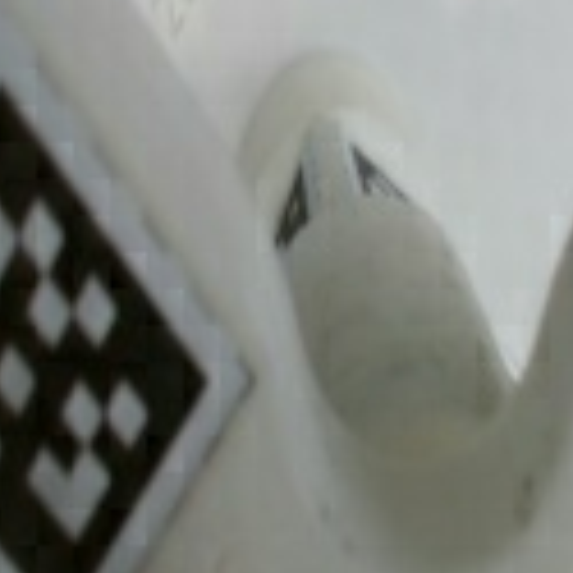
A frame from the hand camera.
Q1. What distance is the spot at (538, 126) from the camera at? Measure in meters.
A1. Estimated at 0.169 m.

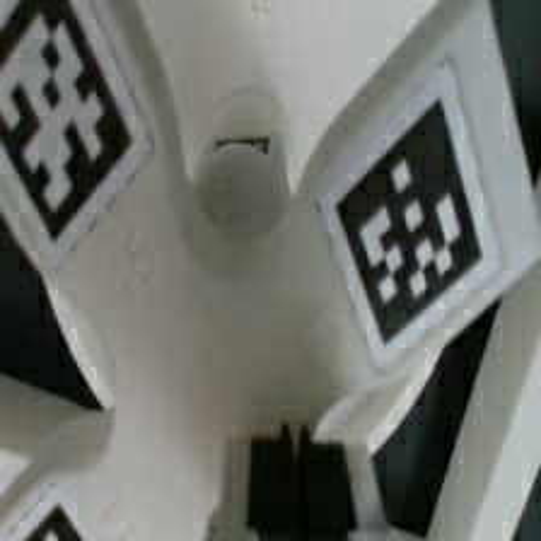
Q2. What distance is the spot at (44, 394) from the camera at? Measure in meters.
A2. Estimated at 0.213 m.

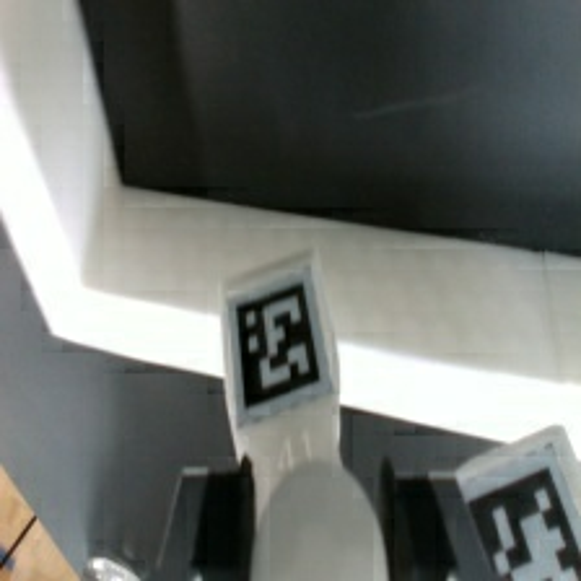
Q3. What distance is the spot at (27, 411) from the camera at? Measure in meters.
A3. Estimated at 0.263 m.

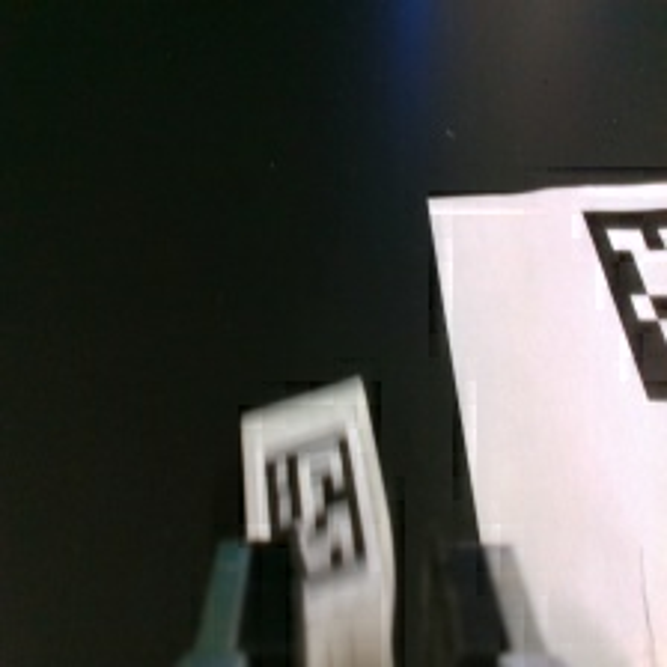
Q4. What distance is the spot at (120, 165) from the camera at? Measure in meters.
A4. Estimated at 0.180 m.

